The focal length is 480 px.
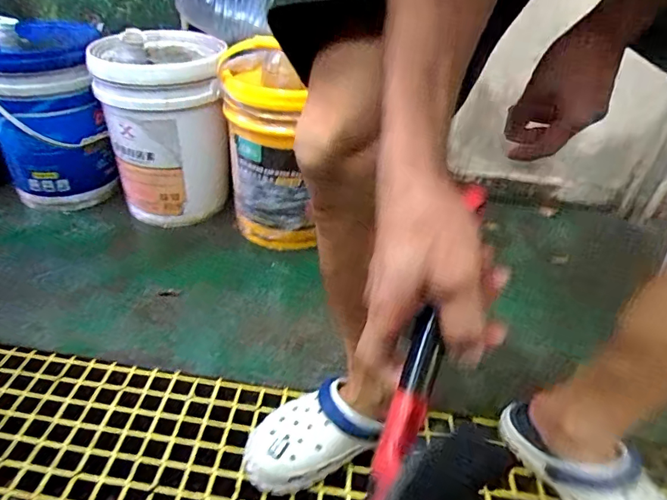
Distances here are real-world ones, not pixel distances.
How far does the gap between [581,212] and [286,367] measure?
3.066 feet

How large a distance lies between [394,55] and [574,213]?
116.3cm

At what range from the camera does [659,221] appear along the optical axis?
1283mm

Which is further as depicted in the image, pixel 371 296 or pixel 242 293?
pixel 242 293

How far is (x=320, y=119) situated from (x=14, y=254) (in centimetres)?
87.2

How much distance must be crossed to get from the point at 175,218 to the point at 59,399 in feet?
1.623

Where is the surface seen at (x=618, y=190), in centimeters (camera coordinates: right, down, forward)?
(72.0, -14.9, 128.9)

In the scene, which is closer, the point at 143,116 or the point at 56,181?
the point at 143,116

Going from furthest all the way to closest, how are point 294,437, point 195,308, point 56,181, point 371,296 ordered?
point 56,181 > point 195,308 > point 294,437 > point 371,296

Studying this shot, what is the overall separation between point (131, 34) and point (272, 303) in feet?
2.057

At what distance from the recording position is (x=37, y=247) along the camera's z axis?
995mm

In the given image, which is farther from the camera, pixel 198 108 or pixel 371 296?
pixel 198 108

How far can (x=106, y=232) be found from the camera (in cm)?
106.5

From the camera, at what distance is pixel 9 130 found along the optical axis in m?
0.953

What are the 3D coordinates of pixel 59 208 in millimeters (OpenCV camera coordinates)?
(-663, -101, 1099)

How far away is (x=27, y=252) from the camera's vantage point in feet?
3.188

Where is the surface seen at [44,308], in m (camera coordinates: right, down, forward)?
(-0.557, 0.113, 0.871)

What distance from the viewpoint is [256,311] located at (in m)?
0.960

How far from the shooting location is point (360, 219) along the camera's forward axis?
19.18 inches

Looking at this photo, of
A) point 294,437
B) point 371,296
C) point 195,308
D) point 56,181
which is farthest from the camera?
point 56,181

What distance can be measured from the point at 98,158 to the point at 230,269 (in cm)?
43.5

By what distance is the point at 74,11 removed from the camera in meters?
1.124

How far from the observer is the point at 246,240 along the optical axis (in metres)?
1.111
